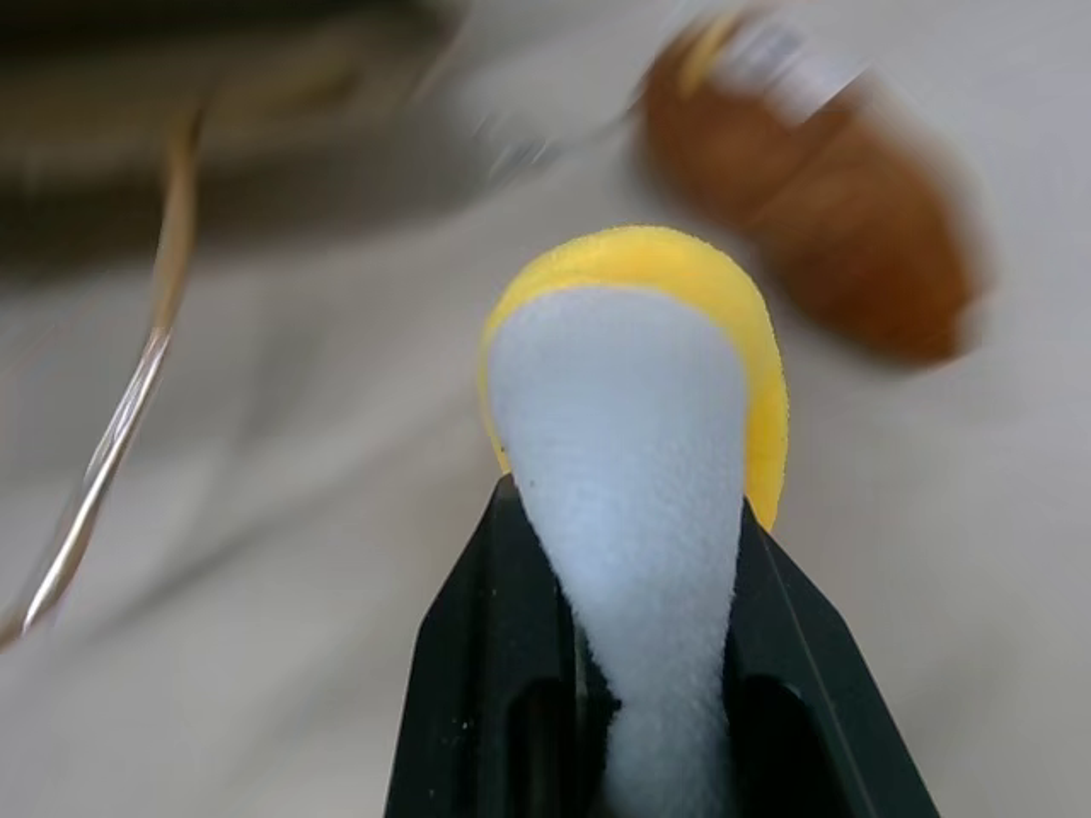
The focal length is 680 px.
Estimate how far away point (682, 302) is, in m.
0.077
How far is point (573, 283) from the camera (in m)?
0.083
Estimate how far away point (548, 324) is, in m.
0.075
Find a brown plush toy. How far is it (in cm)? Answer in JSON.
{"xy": [759, 128], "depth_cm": 16.3}
